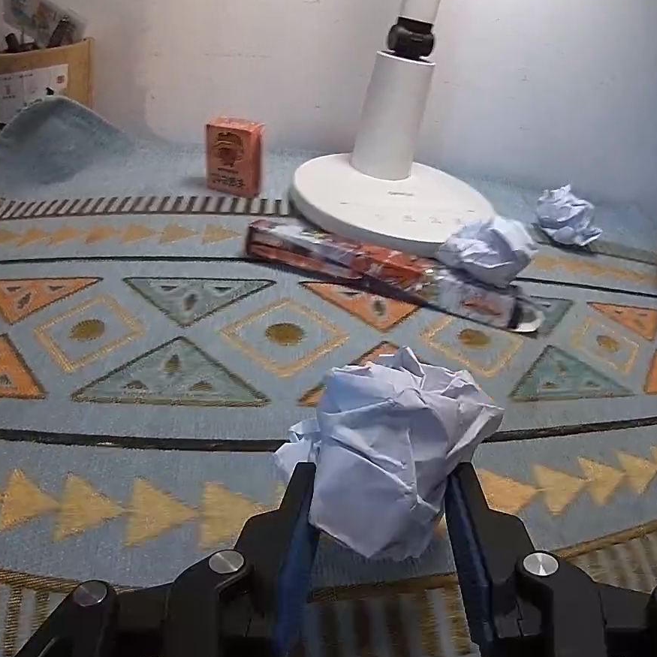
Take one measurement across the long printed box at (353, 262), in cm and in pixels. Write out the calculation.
Actual size ≈ 18.6 cm
Endpoints: (247, 230), (542, 320)
Size in pixels = sqrt((542 - 247)^2 + (320 - 230)^2) = 308 px
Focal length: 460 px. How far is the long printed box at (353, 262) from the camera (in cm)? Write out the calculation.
Distance from the camera = focal length * actual size / size in pixels = 460 * 18.6 / 308 = 27.8 cm
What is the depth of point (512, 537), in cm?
8.5
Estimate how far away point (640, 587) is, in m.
0.151
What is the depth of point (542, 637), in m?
0.060
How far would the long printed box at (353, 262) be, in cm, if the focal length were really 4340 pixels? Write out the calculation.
Distance from the camera = focal length * actual size / size in pixels = 4340 * 18.6 / 308 = 262.1 cm
